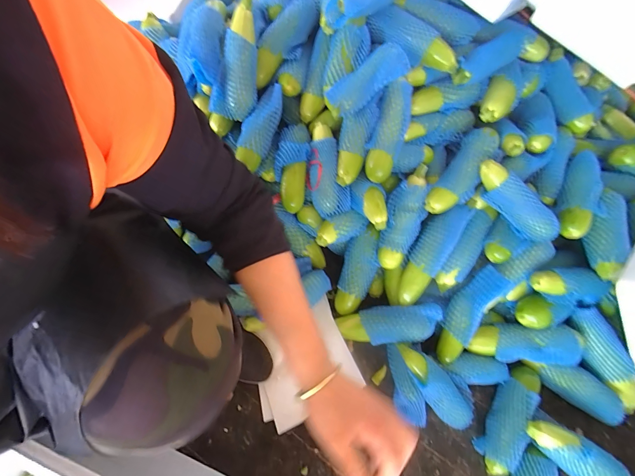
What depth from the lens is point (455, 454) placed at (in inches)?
24.86

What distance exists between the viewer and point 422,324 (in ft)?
2.021

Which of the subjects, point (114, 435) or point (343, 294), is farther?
point (343, 294)

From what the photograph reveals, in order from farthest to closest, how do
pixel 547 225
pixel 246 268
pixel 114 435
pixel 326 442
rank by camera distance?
pixel 547 225 → pixel 246 268 → pixel 326 442 → pixel 114 435

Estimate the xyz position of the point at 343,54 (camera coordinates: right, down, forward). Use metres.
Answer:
(0.054, -0.382, 0.615)

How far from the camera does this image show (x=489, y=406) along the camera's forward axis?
657 mm

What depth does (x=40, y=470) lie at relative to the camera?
1.202ft

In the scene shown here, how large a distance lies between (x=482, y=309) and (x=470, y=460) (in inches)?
12.72

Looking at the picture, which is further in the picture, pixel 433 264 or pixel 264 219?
pixel 433 264

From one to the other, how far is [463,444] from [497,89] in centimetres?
76.5

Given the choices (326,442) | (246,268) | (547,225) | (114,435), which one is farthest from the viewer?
(547,225)

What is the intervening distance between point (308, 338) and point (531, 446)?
0.584 m

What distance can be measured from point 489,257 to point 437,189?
193 millimetres

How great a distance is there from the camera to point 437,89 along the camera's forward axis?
64.2 centimetres

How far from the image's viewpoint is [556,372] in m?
0.636

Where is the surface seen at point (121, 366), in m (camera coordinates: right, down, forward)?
(-0.144, 0.094, 0.217)

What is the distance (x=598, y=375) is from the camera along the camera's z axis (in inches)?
25.15

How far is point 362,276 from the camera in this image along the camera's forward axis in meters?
0.672

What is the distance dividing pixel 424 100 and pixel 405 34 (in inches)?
5.19

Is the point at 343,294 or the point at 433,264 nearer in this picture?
the point at 433,264

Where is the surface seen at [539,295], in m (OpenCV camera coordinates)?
(0.482, 0.124, 0.643)

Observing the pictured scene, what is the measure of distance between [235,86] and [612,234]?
0.846 meters

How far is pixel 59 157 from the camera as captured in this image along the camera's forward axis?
0.549 feet
